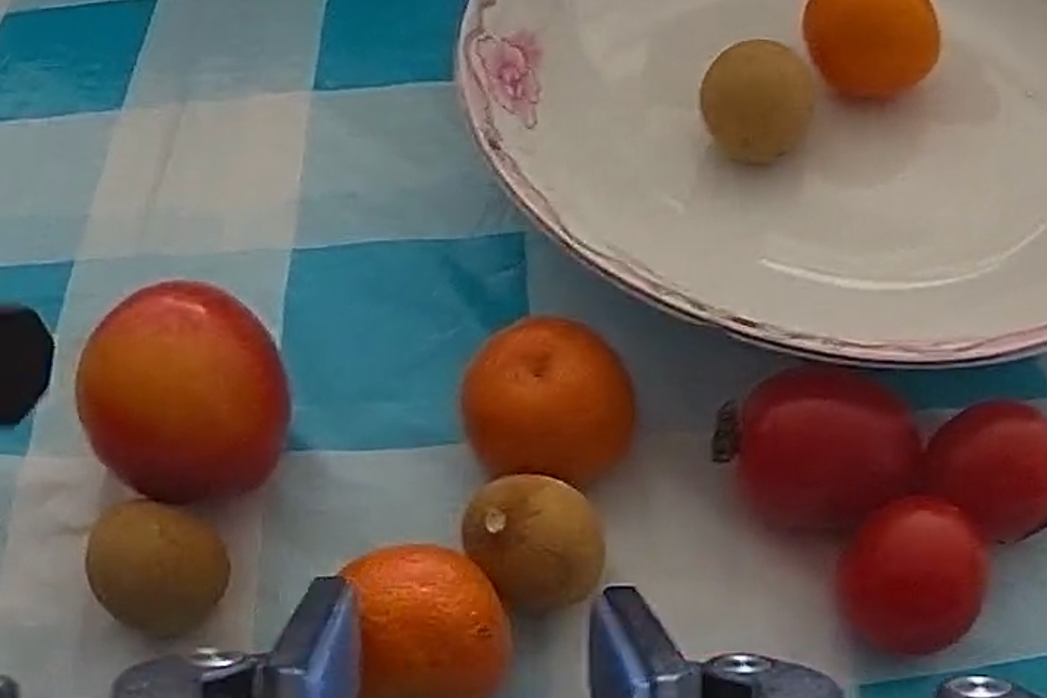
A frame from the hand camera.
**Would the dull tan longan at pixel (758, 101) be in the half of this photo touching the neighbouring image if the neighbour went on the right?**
Yes

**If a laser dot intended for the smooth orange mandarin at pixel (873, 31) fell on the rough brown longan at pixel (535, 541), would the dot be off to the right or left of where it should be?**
Left

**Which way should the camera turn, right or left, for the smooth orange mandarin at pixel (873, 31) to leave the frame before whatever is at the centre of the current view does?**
Left

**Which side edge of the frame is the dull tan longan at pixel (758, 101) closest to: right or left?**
Right

